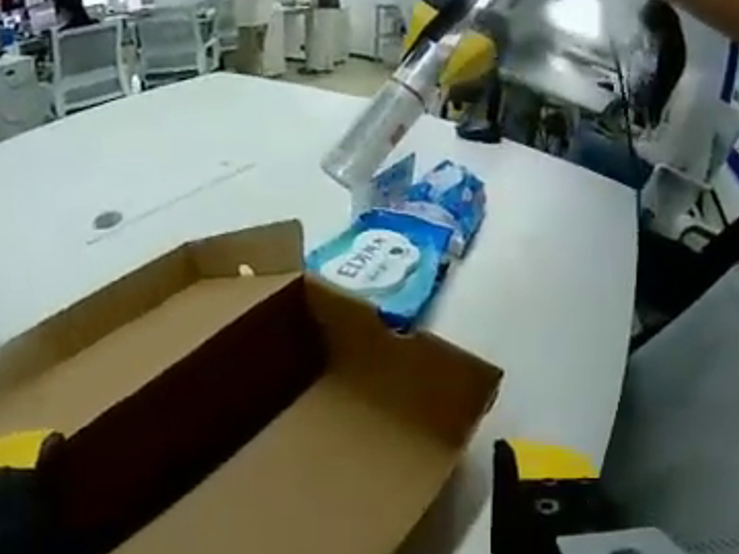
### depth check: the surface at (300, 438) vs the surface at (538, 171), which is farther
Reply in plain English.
The surface at (538, 171), by depth.

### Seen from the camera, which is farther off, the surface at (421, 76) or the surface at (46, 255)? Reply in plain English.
I think the surface at (46, 255).

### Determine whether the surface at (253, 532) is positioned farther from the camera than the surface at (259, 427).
No.

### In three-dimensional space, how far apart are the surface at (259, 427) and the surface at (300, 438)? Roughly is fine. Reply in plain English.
Around 3 centimetres.

